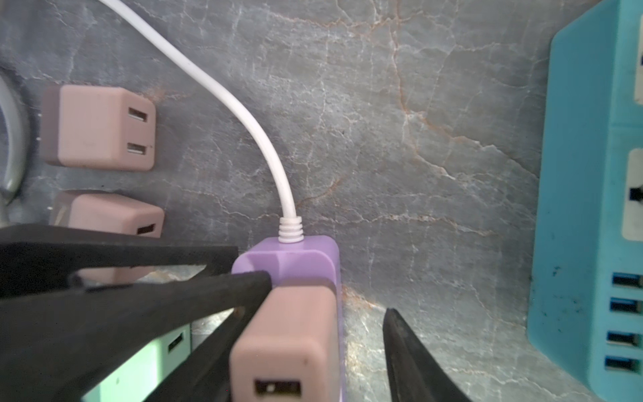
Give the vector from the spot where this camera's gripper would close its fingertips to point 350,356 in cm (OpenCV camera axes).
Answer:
(1.6, 3.7, 3.6)

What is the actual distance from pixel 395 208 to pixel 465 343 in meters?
0.08

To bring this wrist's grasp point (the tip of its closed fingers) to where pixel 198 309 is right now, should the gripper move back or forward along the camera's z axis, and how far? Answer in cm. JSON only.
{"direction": "back", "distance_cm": 2.1}

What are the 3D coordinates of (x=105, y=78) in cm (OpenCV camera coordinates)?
(-14.1, -6.9, 14.5)

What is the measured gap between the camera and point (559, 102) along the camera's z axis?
11.2 centimetres

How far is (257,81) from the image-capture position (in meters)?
0.14

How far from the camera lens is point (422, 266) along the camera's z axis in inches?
4.97

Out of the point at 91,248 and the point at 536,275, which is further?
the point at 536,275

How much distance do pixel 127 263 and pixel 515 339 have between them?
191 millimetres

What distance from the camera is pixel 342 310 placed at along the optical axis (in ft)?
0.43

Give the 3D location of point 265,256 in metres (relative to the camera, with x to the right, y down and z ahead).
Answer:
(-0.027, 0.027, 0.103)

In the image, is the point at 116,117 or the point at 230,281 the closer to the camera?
the point at 230,281

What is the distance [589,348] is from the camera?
3.58 inches

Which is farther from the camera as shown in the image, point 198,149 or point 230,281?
point 198,149

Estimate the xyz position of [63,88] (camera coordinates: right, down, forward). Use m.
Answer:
(-0.136, -0.051, 0.118)

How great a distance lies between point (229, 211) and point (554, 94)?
0.18 m

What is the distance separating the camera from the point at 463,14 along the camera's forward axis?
123mm

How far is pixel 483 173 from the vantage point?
123 millimetres

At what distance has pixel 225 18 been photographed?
0.449 feet

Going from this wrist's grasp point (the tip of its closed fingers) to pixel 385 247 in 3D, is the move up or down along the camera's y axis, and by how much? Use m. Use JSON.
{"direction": "up", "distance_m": 0.022}

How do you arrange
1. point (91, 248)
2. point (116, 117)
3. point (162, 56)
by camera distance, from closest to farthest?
point (91, 248), point (116, 117), point (162, 56)

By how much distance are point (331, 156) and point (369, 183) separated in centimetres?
2.6

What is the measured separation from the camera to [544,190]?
116 mm

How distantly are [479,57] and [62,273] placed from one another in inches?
8.07

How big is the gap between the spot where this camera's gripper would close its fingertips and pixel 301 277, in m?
0.02

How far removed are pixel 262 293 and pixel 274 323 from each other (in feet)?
0.11

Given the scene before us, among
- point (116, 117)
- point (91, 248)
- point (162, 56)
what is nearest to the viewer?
point (91, 248)
